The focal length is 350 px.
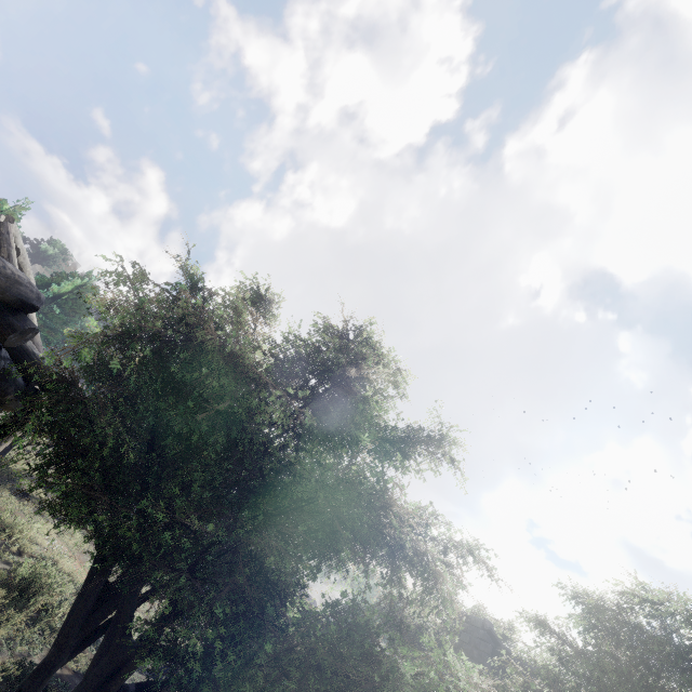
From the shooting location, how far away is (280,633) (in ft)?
11.4

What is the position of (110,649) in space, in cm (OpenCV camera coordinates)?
(-297, 383, 437)

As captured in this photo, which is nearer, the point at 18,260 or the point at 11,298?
the point at 11,298

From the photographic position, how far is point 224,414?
4.09 m

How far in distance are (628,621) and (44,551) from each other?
56.5 feet

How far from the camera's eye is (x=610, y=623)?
7.05 meters

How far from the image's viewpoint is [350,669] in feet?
11.3

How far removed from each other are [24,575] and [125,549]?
934 cm

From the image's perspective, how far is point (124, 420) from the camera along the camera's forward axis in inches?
179

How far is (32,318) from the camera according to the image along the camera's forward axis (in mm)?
15938

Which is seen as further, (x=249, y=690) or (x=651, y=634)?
(x=651, y=634)

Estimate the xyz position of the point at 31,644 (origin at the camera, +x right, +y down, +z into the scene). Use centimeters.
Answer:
(-767, 730, 845)

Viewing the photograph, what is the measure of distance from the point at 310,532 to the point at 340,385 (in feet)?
7.83

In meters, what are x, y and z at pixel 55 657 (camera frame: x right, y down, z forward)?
(-3.99, 4.28, 4.75)

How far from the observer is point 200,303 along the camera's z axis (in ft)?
12.9

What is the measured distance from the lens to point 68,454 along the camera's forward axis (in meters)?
5.73

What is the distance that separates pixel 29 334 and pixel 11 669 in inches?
298

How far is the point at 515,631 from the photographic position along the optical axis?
786 inches

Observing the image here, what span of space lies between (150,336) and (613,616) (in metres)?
9.48

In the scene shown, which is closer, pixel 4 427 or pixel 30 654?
pixel 4 427

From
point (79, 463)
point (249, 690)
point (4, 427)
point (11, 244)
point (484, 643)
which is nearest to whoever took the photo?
point (249, 690)

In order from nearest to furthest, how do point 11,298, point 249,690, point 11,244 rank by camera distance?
point 249,690, point 11,298, point 11,244

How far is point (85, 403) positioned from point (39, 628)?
9.28 meters
